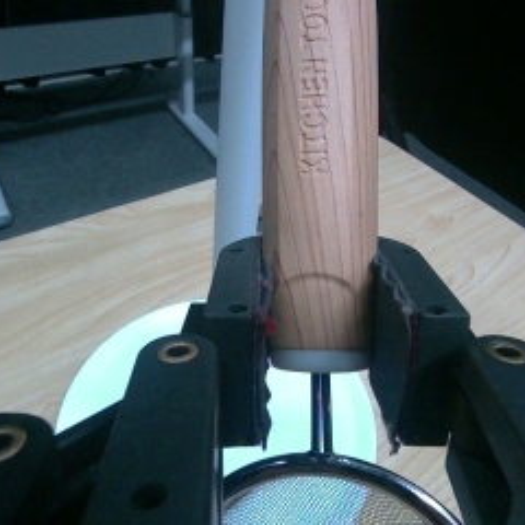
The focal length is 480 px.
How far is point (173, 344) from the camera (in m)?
0.074
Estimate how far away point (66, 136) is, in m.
1.607
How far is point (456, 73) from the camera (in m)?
1.526
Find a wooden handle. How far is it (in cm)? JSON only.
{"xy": [320, 31], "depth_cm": 9.6}
